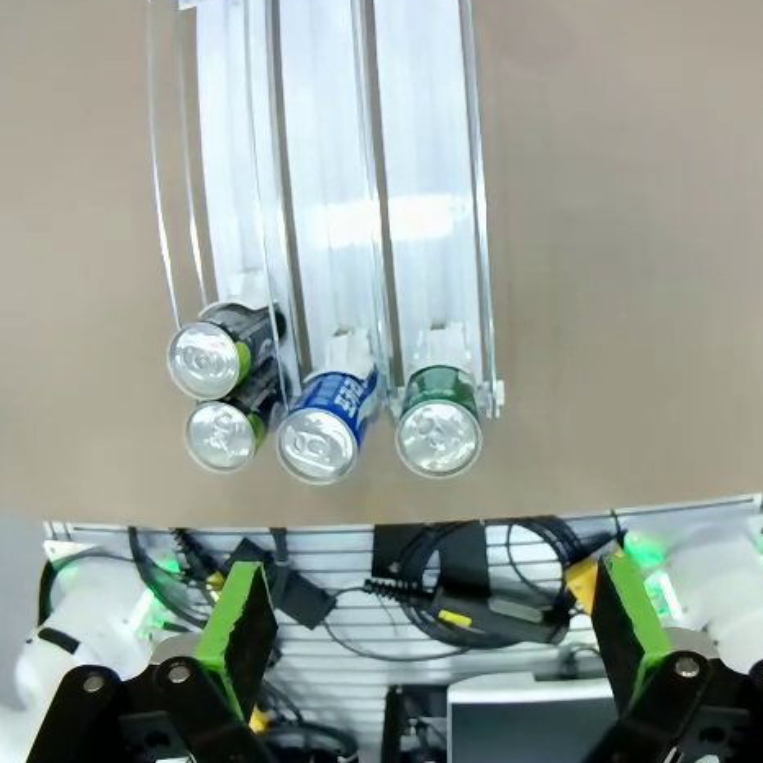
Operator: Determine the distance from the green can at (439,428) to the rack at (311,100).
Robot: Around 27.3 cm, point to point.
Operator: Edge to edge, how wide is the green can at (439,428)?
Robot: Probably around 4.8 cm.
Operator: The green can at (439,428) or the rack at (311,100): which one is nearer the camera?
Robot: The green can is closest.
